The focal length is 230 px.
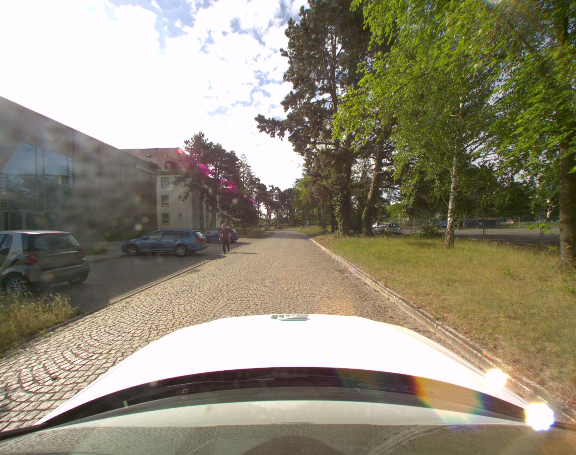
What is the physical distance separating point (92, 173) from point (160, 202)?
23.2 meters

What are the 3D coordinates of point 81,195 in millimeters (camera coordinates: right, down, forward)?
(-18722, -2886, 20974)

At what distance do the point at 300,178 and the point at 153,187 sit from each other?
66.9ft

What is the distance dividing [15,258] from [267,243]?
50.1 ft

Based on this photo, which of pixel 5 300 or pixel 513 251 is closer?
pixel 5 300

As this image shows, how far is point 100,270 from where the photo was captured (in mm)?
8682

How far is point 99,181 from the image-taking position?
75.3 ft

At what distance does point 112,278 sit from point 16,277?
2.21 meters

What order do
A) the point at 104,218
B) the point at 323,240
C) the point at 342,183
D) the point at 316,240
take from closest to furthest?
the point at 342,183
the point at 323,240
the point at 316,240
the point at 104,218

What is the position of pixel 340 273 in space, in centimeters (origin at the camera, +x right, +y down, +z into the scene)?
(167, 146, 744)

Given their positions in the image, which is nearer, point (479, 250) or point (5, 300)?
point (5, 300)

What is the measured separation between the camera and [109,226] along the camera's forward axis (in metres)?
24.2

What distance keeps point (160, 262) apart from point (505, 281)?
11.7m

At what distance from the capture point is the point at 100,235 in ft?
69.8

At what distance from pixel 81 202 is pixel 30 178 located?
14.3 ft

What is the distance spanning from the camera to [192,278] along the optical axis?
718 cm

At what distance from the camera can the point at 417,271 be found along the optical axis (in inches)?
227

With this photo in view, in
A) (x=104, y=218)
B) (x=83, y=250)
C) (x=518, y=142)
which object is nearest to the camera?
(x=518, y=142)

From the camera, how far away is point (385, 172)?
1952 centimetres

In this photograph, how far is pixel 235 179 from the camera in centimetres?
4298

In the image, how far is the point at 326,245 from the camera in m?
15.2

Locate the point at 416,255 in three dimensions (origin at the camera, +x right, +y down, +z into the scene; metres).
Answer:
(4.79, 1.03, 8.72)
